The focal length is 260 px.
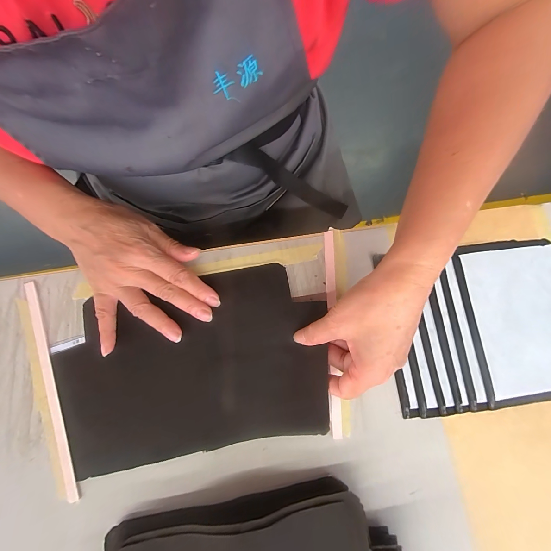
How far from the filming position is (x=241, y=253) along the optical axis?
0.297m

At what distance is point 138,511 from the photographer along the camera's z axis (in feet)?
0.819

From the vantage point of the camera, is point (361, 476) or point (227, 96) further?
point (361, 476)

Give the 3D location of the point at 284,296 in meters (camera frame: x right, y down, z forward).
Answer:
(0.009, 0.022, 0.283)

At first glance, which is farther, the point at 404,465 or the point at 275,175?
the point at 275,175

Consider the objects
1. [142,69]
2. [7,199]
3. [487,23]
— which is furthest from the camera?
[7,199]

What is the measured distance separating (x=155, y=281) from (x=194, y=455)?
0.176 m

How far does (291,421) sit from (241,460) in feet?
0.223

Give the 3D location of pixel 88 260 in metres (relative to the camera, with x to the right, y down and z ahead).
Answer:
(-0.180, -0.014, 0.254)

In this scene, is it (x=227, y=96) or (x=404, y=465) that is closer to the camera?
(x=227, y=96)

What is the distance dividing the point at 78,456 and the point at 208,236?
11.31 inches

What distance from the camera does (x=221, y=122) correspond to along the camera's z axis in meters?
0.225

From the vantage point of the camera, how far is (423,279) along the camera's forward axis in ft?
0.605

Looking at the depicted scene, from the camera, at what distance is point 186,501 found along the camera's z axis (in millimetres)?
255

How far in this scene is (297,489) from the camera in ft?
0.865

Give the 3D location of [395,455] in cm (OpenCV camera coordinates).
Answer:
(12.0, 18.1, 26.5)

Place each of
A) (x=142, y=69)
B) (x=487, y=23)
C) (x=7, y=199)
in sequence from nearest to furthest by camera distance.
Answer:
(x=142, y=69)
(x=487, y=23)
(x=7, y=199)

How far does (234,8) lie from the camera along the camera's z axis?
0.157 m

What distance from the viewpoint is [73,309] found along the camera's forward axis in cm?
27.9

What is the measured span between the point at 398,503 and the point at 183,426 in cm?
22.3

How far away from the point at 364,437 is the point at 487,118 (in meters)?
0.290

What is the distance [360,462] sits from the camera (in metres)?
0.263

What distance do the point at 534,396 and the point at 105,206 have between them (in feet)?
1.562
